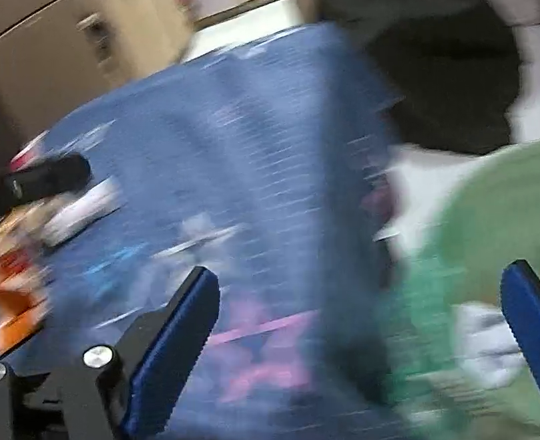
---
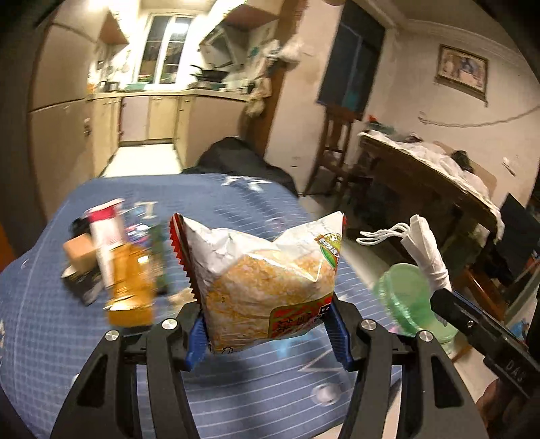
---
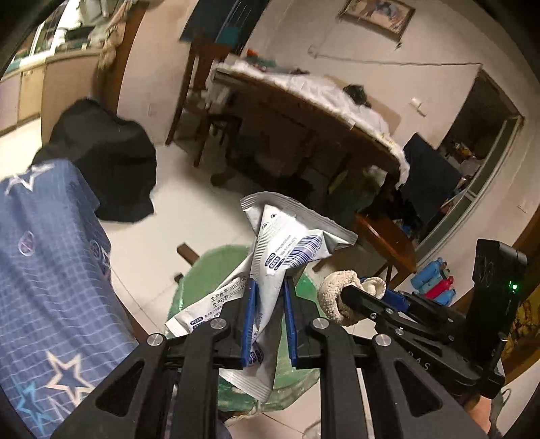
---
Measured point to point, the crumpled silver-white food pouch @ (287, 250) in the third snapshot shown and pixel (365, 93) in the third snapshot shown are 172 centimetres apart.
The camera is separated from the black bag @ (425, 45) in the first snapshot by 107 centimetres.
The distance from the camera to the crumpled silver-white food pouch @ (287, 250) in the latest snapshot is 12 centimetres.
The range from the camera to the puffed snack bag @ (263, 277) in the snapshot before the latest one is 8 centimetres.
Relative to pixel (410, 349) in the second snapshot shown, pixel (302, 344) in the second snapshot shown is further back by 16 centimetres.
